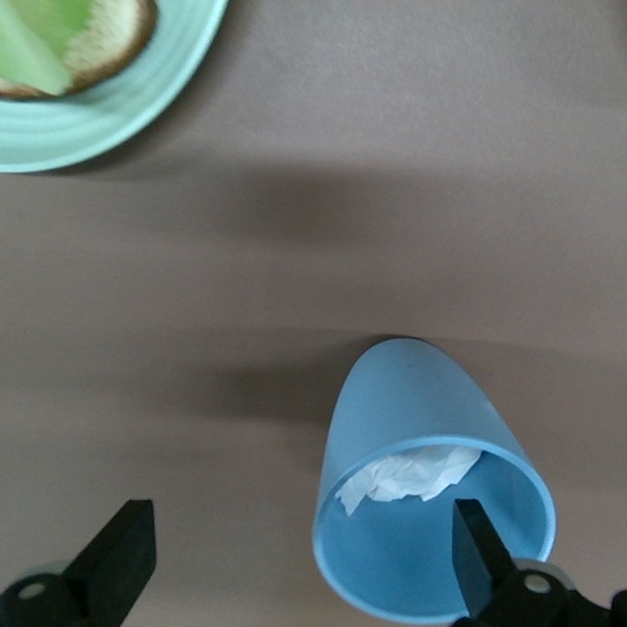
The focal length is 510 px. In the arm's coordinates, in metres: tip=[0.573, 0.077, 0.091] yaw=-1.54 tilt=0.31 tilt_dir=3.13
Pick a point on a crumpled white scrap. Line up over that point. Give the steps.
Crumpled white scrap: at (412, 473)
Going straight down, the gripper lands at: (318, 367)
Error right in the picture ≈ 0.041 m
Error up in the picture ≈ -0.027 m
Picture right, in the arm's axes = (cos(yaw), sin(yaw)) = (cos(-1.54), sin(-1.54)) = (0.031, -1.000)
Picture up, in the arm's axes = (-sin(yaw), cos(yaw)) = (1.000, 0.031)
Move = error right × picture right + error up × picture up = 0.041 × (0.031, -1.000) + (-0.027) × (1.000, 0.031) = (-0.026, -0.042) m
Goal = tip + move = (0.573, 0.077) + (-0.026, -0.042) = (0.547, 0.035) m
Length of the move = √((-0.026)² + (-0.042)²) = 0.049 m
Already lined up (within 0.02 m)? 0.049 ≥ 0.02, so no
